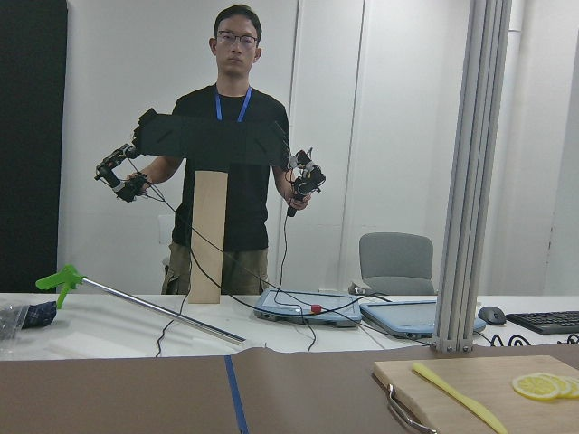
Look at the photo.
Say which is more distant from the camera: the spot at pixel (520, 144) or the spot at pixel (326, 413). Between the spot at pixel (520, 144) and the spot at pixel (326, 413), the object deeper in the scene is the spot at pixel (520, 144).
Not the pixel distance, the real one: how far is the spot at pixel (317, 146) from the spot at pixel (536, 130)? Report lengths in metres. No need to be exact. The 3D distance between the spot at pixel (317, 146) and the spot at pixel (536, 130) comes to 1.3 m.
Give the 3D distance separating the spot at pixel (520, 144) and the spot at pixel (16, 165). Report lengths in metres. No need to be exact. Going straight from the spot at pixel (520, 144) to the spot at pixel (16, 165) covers 2.8 m.
